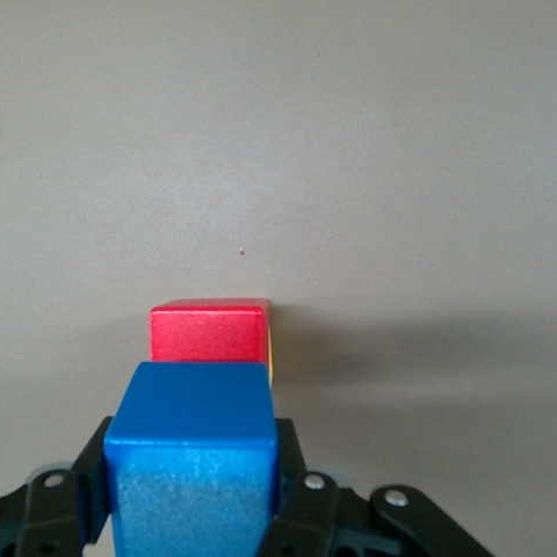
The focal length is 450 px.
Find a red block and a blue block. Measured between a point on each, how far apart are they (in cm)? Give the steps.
Red block: at (197, 330), depth: about 18.5 cm
Blue block: at (189, 441), depth: about 11.7 cm
Difference in the image plane: about 2.2 cm
Depth difference = 18.5 - 11.7 = 6.8 cm
Straight-line distance = sqrt(difference in the image plane^2 + depth difference^2) = sqrt(2.2^2 + 6.8^2) = 7.1 cm
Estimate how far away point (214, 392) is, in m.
0.140
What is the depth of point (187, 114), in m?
0.284
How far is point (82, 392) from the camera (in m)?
0.301
